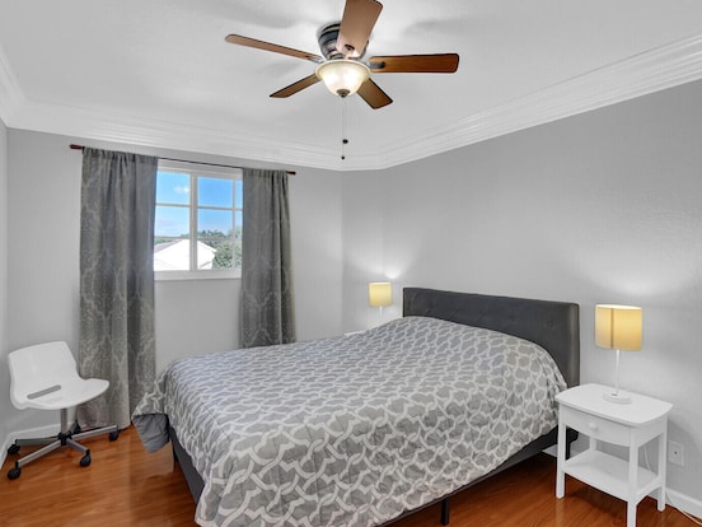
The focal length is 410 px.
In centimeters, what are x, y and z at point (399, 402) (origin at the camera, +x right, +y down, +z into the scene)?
(25, 70, 208)

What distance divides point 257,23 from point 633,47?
2032mm

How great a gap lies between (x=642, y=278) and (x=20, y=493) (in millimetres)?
3937

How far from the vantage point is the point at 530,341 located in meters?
2.88

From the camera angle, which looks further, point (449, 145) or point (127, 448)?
point (449, 145)

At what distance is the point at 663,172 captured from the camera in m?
2.34

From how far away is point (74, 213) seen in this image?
3410 mm

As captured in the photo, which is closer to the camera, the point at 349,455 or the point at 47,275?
the point at 349,455

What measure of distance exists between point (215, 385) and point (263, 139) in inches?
102

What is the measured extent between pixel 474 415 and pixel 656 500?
1212mm

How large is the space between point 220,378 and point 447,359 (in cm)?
146

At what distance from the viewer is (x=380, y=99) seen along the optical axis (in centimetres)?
237

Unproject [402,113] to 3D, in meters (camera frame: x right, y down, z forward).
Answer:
(0.42, -1.21, 3.35)

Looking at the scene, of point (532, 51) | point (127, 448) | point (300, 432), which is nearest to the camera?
point (300, 432)

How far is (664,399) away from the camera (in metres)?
2.34

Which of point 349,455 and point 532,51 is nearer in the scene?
point 349,455

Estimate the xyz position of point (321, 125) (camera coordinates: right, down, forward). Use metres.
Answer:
(-0.26, -1.21, 3.67)

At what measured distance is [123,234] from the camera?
3.51 m

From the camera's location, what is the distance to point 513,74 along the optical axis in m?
2.59

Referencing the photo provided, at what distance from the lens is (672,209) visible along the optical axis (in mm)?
2306

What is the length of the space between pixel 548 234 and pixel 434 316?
1231mm

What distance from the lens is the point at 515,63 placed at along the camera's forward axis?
245 centimetres

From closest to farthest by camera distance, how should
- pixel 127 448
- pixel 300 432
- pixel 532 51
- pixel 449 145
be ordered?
1. pixel 300 432
2. pixel 532 51
3. pixel 127 448
4. pixel 449 145
